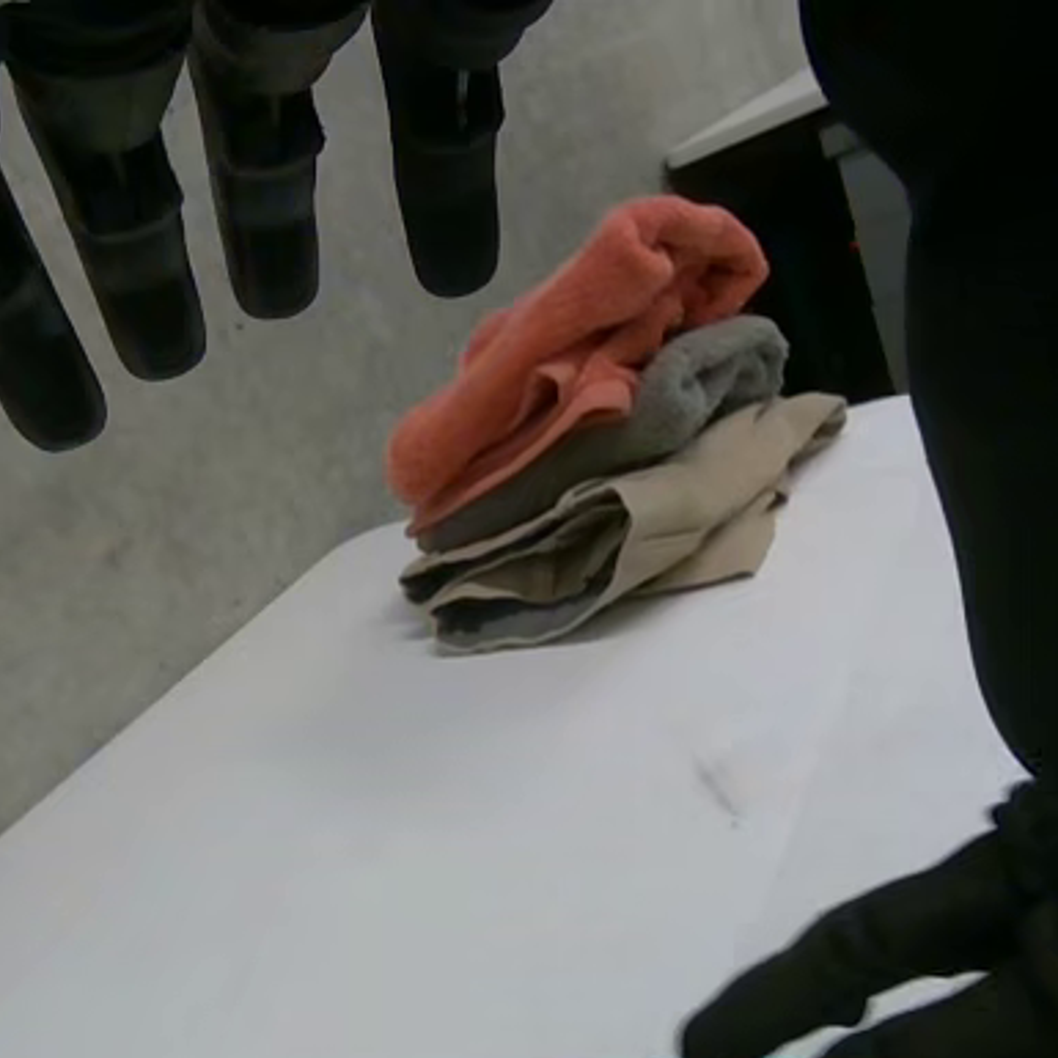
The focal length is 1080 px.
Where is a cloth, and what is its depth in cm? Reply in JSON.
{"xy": [553, 364], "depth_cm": 54.9}
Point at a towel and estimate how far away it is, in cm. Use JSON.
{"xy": [680, 523], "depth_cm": 54.7}
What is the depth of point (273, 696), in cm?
71.3
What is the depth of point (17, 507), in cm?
74.8
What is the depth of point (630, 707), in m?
0.495
